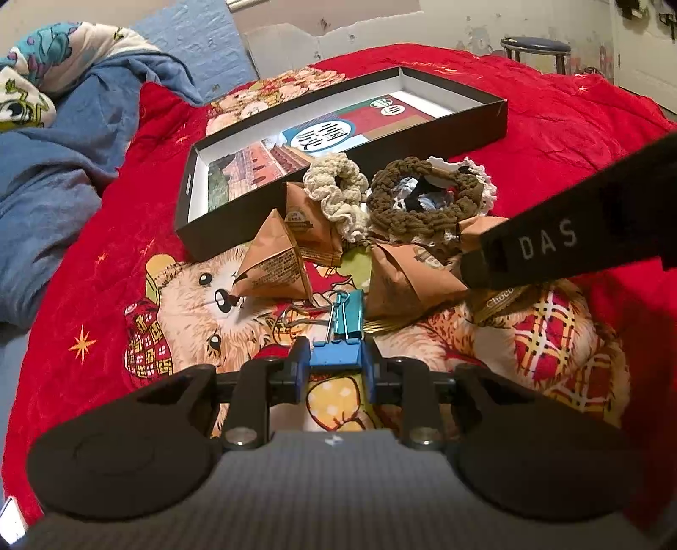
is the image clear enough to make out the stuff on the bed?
Yes, it's a bit grainy but the objects on the bed are easy to make out.
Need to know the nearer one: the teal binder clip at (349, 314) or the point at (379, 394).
the point at (379, 394)
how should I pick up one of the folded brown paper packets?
Grip gently so the paper doesn't crush.
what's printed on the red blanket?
It has cartoon teddy bears and gold stars on it.
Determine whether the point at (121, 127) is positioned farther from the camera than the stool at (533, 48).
no
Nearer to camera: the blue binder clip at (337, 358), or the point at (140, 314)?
the blue binder clip at (337, 358)
